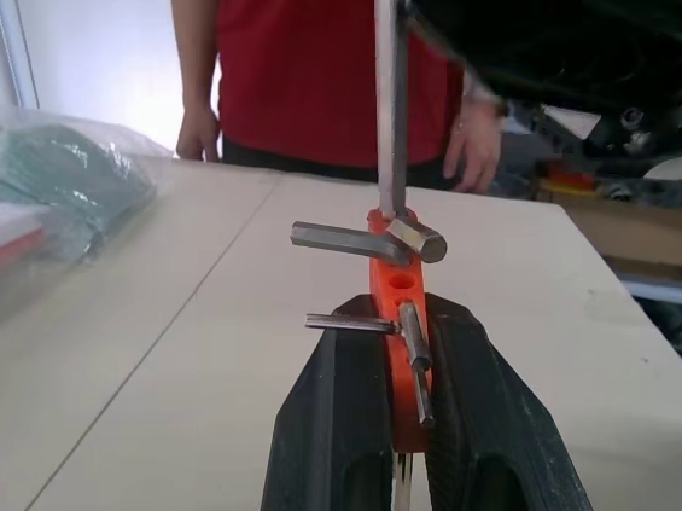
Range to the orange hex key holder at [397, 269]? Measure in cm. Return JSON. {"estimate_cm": 8}
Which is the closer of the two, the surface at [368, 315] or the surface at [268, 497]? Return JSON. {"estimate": "surface at [268, 497]"}
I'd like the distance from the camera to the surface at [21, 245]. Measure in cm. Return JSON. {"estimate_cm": 32}
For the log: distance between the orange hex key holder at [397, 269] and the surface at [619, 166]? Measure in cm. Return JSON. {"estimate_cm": 7}
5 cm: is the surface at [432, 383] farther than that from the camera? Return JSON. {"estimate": true}
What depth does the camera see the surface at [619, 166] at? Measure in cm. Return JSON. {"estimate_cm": 12}
